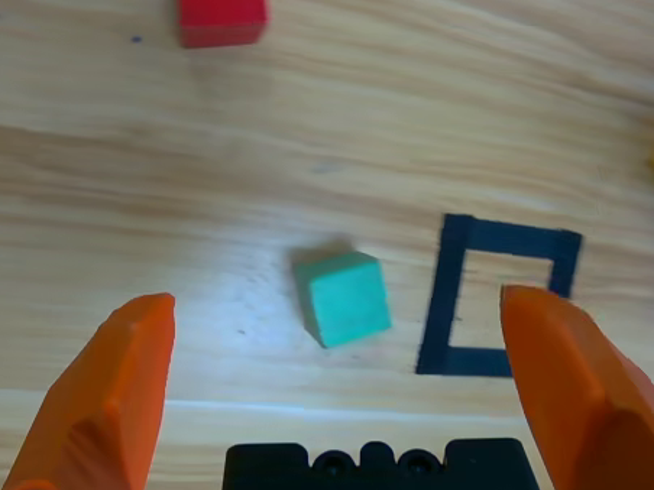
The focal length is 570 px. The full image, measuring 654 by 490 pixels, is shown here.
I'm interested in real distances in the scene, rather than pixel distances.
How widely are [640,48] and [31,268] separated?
38.7 centimetres

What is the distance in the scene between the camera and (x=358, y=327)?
0.303 meters

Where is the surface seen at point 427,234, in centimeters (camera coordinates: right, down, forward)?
(6.1, -0.6, 35.1)

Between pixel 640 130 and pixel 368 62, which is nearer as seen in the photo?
pixel 368 62

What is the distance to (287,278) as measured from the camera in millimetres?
331

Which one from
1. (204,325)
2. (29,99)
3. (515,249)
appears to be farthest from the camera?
(515,249)

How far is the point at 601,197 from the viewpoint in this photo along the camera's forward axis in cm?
38.0

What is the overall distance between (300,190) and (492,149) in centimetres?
12.2

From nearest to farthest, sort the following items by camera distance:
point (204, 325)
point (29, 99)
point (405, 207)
point (29, 99) < point (204, 325) < point (405, 207)

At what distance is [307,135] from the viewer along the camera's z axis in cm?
32.4

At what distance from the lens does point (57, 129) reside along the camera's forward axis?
0.950 ft

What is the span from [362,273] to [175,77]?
14.3 centimetres

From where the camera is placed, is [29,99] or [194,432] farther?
[194,432]

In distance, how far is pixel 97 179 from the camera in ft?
0.976

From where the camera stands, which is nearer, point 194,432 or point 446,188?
point 194,432

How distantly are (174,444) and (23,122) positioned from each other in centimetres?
19.6

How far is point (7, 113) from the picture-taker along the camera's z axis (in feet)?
0.927

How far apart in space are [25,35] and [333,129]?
0.165m

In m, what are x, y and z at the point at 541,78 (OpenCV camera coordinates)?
(0.130, -0.101, 0.357)

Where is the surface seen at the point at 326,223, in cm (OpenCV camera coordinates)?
(-0.1, -1.2, 33.3)

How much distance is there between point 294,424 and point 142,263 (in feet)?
0.438

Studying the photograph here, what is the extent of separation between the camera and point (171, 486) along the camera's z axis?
32.8 cm

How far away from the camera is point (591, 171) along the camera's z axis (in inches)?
14.77
